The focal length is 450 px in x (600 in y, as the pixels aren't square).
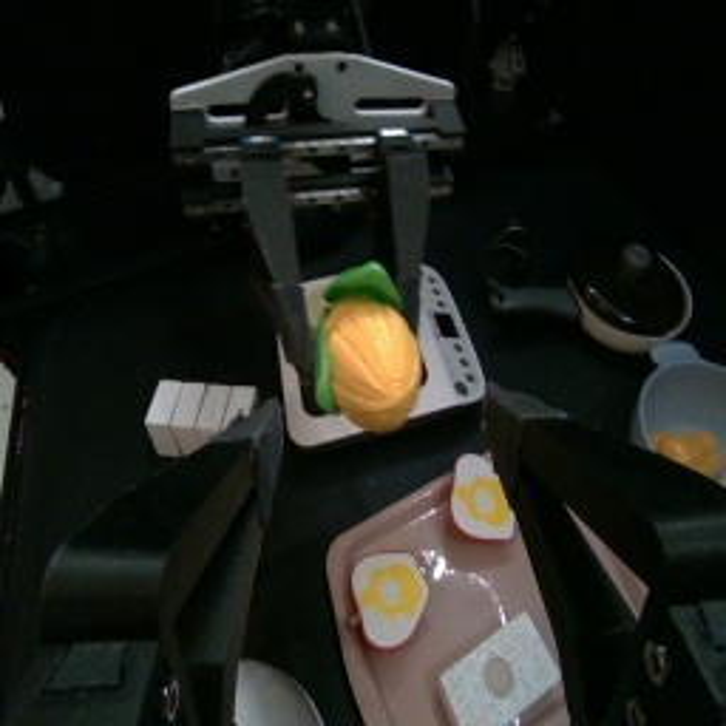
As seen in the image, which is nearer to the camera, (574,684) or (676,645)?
(676,645)

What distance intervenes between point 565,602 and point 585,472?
0.029 meters

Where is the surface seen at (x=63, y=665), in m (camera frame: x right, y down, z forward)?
(-0.047, 0.036, 0.069)

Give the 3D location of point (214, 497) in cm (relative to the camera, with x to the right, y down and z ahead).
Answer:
(-3.1, 2.1, 9.1)

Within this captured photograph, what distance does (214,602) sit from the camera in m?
0.107

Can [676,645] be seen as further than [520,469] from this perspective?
No

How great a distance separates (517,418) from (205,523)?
0.081 m

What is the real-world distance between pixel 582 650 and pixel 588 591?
1.1cm

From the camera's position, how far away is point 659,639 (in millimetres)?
73

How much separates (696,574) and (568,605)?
3.8 centimetres

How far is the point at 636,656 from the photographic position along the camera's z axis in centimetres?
8.0

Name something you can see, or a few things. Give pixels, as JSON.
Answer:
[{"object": "held corn", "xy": [370, 350]}, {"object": "yellow-filled bowl", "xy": [682, 429]}, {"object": "black pan", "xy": [625, 299]}, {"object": "pink tray", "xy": [531, 582]}]

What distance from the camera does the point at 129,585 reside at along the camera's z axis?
0.070 m

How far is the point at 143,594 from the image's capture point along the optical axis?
0.070 m

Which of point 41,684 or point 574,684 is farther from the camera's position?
point 574,684

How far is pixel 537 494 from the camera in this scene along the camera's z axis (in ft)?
0.393

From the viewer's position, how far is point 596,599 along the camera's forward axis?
10.5cm

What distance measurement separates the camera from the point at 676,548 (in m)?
0.072
